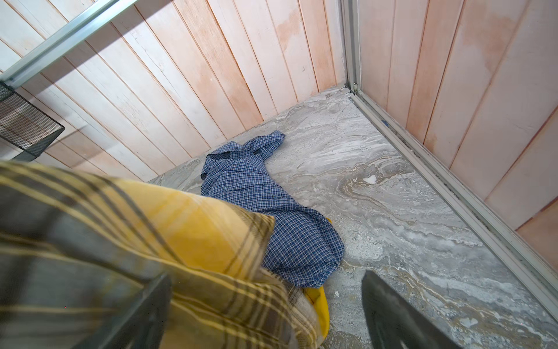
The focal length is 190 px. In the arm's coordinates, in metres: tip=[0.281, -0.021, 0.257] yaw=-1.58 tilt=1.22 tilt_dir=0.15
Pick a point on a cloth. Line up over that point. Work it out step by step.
Cloth: at (305, 251)
Spot straight below the gripper: (337, 327)
Error right in the picture ≈ -0.019 m
Error up in the picture ≈ 0.081 m
Picture right, in the arm's axes = (cos(yaw), sin(yaw)) = (cos(-1.58), sin(-1.58)) = (-0.009, -1.000)
Picture up, in the arm's axes = (-sin(yaw), cos(yaw)) = (1.000, -0.009)
Move = error right × picture right + error up × picture up = -0.019 × (-0.009, -1.000) + 0.081 × (1.000, -0.009) = (0.081, 0.018) m
Target = tip + move = (0.281, -0.021) + (0.081, 0.018) = (0.362, -0.003) m
Distance to move = √(0.081² + 0.018²) = 0.083 m
Lined up already (within 0.02 m)? 0.083 ≥ 0.02, so no
